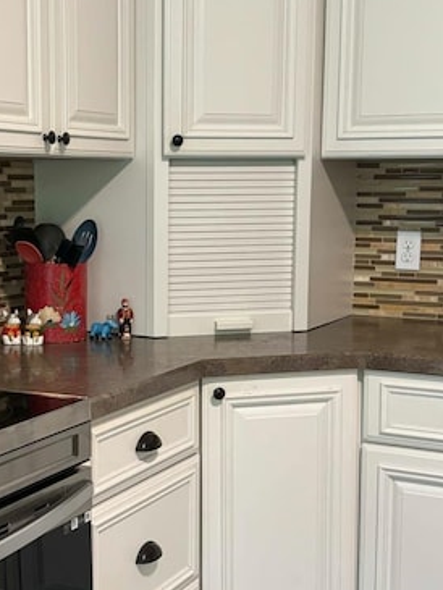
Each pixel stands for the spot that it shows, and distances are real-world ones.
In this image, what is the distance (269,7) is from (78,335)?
0.96 metres

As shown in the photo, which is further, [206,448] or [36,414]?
[206,448]

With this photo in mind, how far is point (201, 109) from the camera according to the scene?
2.64 meters

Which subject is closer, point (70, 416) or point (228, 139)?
point (70, 416)

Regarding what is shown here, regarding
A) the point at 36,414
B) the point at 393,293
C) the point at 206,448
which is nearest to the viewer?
the point at 36,414

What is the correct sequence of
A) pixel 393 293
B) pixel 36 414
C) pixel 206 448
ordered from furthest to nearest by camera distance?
pixel 393 293 → pixel 206 448 → pixel 36 414

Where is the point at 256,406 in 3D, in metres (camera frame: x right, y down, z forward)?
(0.08, 0.26, 2.46)

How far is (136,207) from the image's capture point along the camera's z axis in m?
2.66

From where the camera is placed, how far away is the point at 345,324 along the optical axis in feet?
9.77

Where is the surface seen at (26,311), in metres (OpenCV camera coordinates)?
(-0.49, 0.04, 2.59)

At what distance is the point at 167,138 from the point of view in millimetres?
2623

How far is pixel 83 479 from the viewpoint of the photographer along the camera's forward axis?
190 centimetres

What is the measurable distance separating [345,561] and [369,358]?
51 cm

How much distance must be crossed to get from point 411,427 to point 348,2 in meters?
1.12

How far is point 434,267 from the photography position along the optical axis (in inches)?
120

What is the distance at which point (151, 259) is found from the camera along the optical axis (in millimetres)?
2642

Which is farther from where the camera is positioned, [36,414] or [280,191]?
[280,191]

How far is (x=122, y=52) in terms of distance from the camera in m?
2.58

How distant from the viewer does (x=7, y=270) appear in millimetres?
2686

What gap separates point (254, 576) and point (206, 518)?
205mm

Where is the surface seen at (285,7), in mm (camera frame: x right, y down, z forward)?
(160, -731, 2700)

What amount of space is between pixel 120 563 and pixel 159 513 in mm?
172

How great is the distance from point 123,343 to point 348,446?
603 mm
